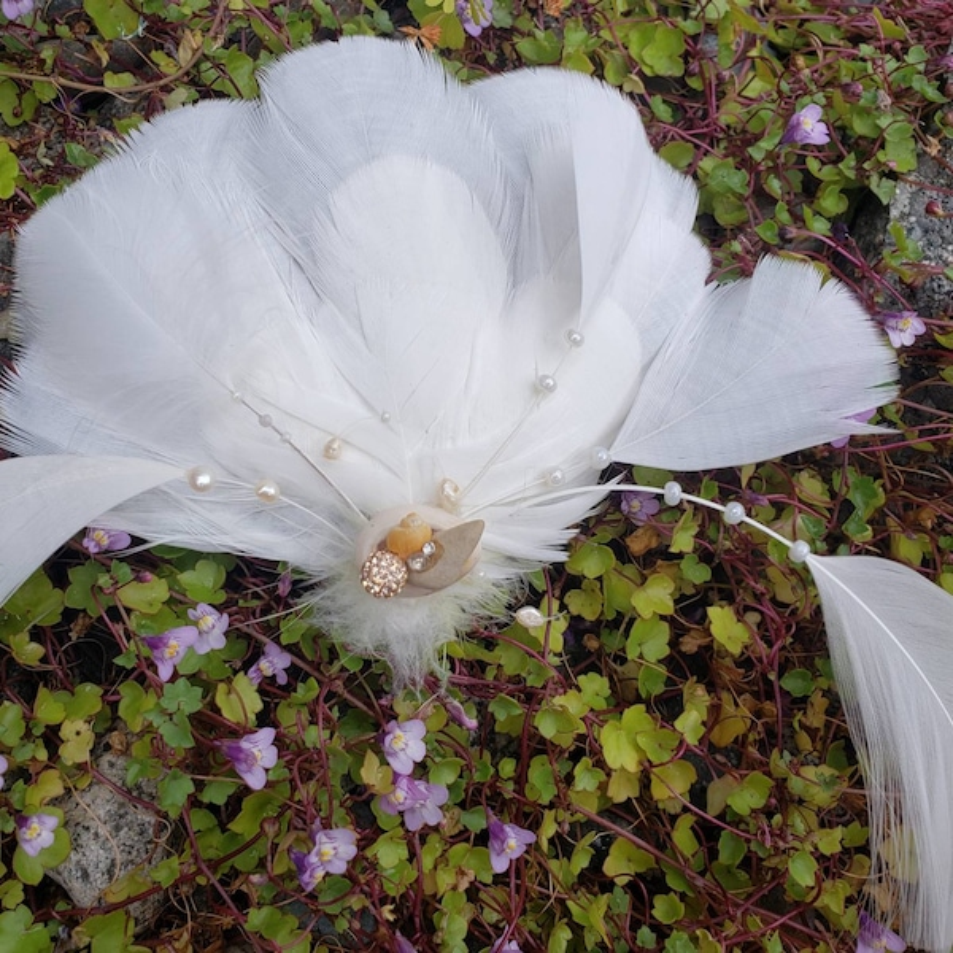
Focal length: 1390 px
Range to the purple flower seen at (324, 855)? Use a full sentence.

The distance between the camera and the purple flower seen at (324, 855) comes out to 13.8 inches.

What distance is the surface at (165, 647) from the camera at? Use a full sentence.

Along the camera's viewing axis, the surface at (165, 647) is 14.1 inches out.

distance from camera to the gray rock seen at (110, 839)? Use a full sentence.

From the lens, the gray rock seen at (110, 839) is about 14.3 inches away.

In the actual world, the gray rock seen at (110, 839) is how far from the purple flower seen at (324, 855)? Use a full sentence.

Measured in 3D, the distance from the gray rock seen at (110, 839) to the purple flower seen at (324, 855) is 2.3 inches.

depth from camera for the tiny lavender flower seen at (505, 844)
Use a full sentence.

The tiny lavender flower seen at (505, 844) appears at a camera distance of 14.4 inches.

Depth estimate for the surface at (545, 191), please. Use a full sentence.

The surface at (545, 191) sits 14.8 inches from the camera.

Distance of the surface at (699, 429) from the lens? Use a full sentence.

The surface at (699, 429) lies at roughly 14.8 inches from the camera.

